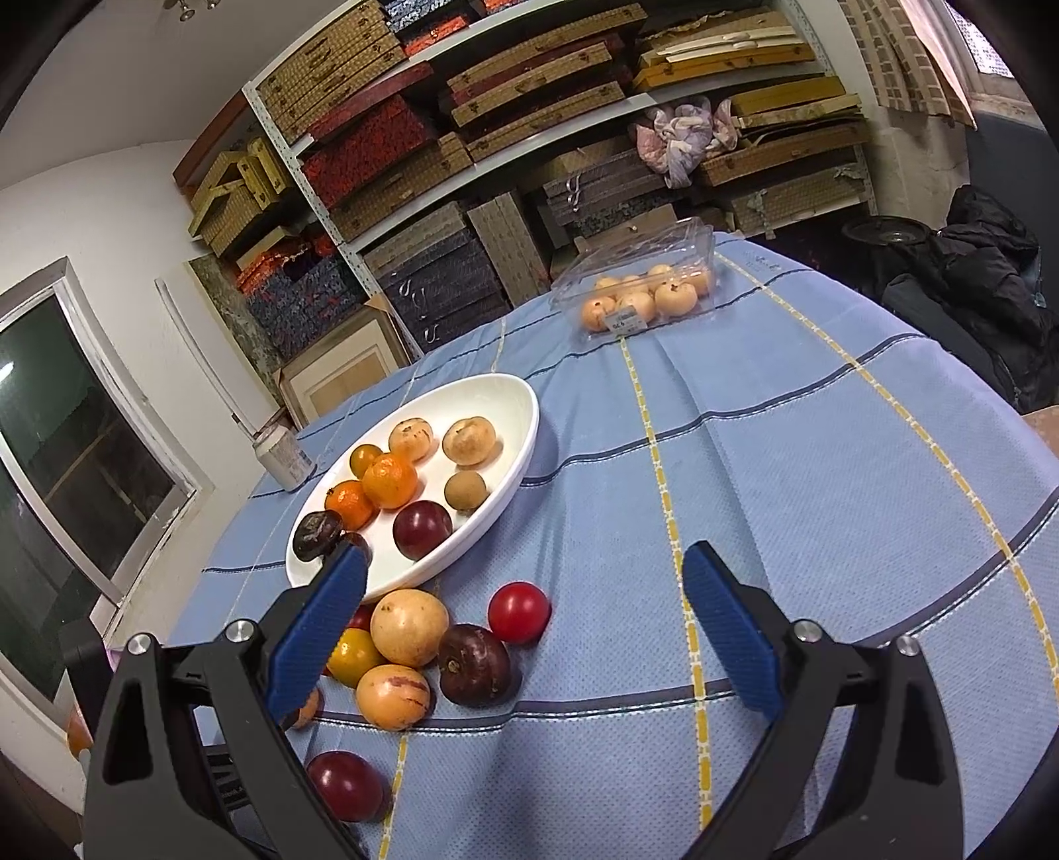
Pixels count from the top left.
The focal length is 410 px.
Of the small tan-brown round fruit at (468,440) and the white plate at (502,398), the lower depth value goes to the small tan-brown round fruit.
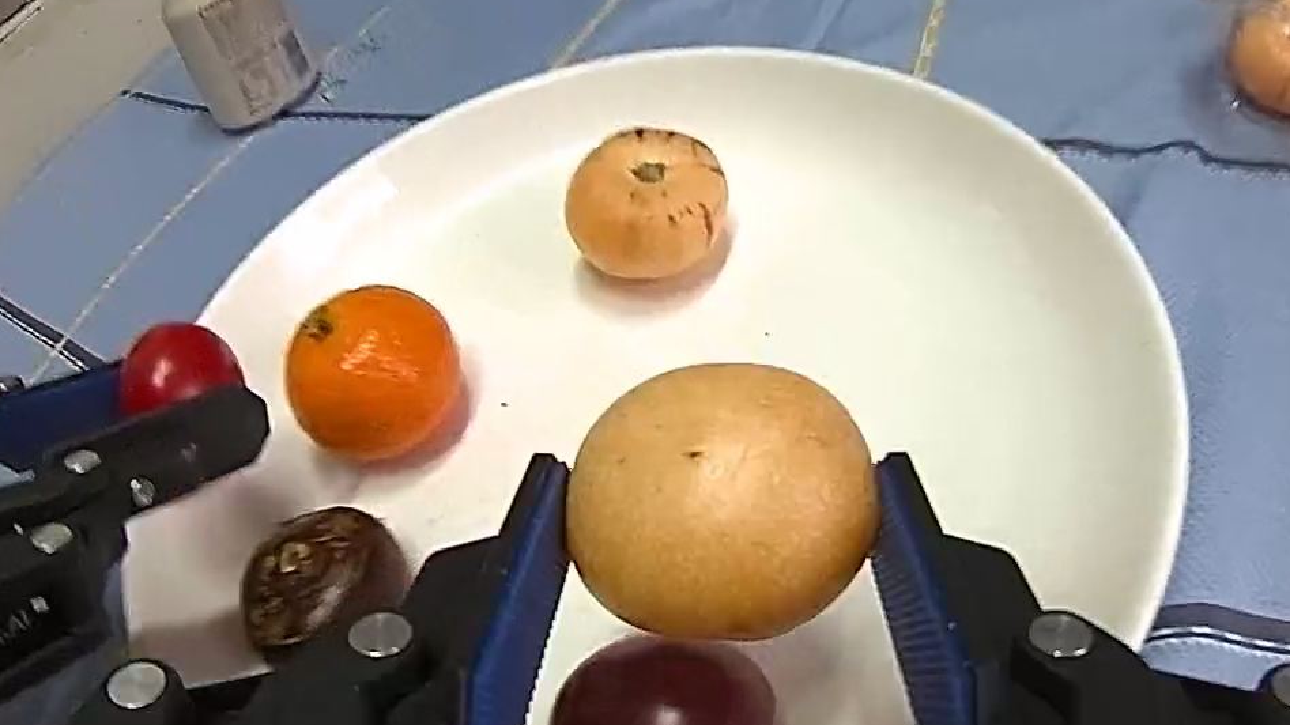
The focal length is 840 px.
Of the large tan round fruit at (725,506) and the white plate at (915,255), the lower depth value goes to the large tan round fruit.
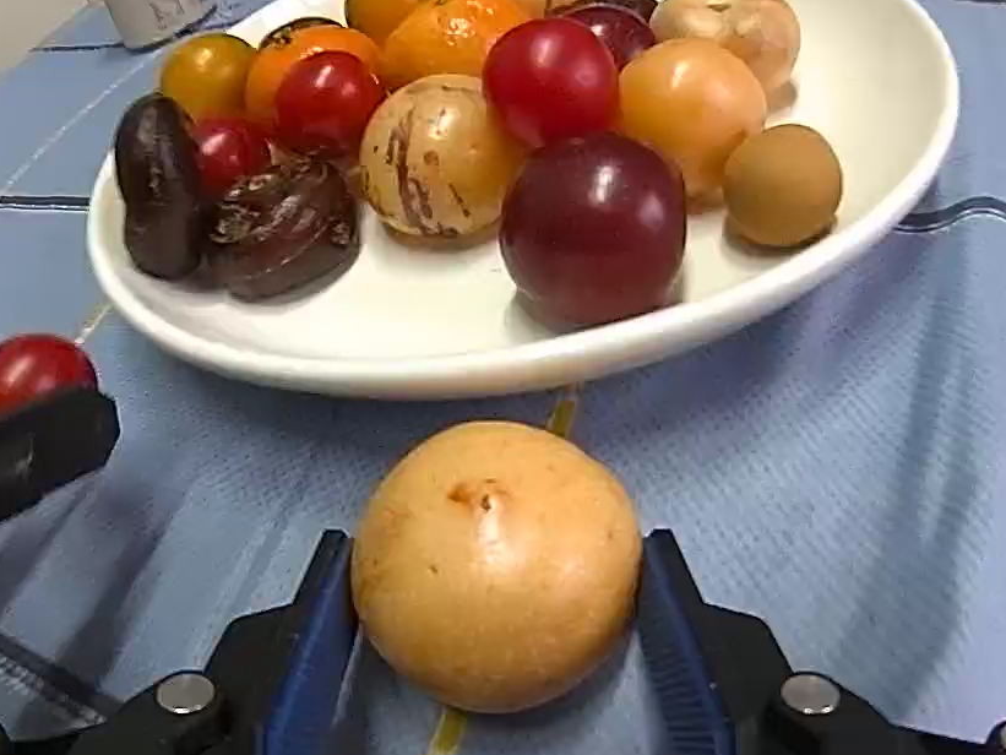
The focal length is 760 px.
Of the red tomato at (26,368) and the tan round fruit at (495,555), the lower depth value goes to the tan round fruit.
